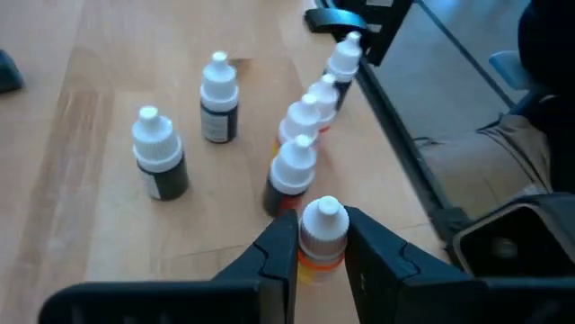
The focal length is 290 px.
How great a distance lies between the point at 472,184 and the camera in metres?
0.469

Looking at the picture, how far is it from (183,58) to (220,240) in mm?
130

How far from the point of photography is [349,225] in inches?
3.57

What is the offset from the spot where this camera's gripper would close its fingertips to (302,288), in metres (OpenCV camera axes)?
(-0.005, 0.034, 0.014)

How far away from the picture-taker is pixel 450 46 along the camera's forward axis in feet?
6.634

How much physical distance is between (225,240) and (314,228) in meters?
0.058

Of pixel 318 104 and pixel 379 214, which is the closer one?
pixel 318 104

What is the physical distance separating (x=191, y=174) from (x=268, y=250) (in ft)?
0.285

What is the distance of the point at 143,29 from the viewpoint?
0.203 m

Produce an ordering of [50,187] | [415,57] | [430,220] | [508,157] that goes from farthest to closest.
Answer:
1. [415,57]
2. [508,157]
3. [430,220]
4. [50,187]

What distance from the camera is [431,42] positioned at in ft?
6.547

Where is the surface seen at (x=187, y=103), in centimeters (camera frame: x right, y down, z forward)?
(-6.0, -3.6, 17.1)

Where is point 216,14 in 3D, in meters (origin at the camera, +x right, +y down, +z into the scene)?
(-0.058, -0.120, 0.231)

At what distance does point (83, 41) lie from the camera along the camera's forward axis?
18.4cm

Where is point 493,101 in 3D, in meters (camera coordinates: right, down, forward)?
(1.217, -0.380, 1.721)

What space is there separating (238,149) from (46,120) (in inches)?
3.86

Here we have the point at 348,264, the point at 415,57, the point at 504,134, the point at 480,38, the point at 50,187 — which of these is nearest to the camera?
the point at 348,264

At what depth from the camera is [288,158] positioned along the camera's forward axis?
110 millimetres

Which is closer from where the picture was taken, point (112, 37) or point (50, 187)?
point (50, 187)

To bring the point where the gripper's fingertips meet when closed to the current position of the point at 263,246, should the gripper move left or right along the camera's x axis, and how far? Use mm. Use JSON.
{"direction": "left", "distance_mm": 17}

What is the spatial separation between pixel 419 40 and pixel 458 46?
0.970 ft

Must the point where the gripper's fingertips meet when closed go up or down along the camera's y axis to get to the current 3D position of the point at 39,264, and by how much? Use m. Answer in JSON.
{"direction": "down", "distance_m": 0.019}

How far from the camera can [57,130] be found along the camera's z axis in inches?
5.70

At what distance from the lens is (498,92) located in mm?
1774

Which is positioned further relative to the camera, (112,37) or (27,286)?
(112,37)

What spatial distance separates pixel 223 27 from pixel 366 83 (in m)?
0.117

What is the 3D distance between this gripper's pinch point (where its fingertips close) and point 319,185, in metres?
0.048
